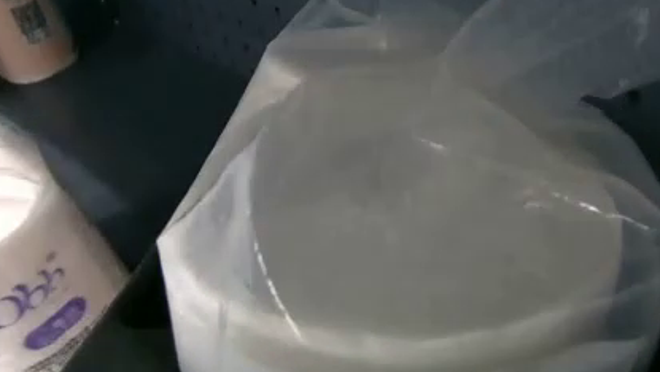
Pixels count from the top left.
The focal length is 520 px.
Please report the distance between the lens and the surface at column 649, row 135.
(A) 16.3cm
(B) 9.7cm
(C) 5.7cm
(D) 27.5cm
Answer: (D)
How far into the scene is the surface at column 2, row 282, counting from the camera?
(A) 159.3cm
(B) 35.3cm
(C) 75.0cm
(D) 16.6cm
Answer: (D)
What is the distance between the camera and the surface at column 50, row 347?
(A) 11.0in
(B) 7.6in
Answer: (B)
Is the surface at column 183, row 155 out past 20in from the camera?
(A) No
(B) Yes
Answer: (A)
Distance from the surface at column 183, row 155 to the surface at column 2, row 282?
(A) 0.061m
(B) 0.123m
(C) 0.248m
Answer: (C)
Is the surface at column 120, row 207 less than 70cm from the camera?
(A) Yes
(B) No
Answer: (A)
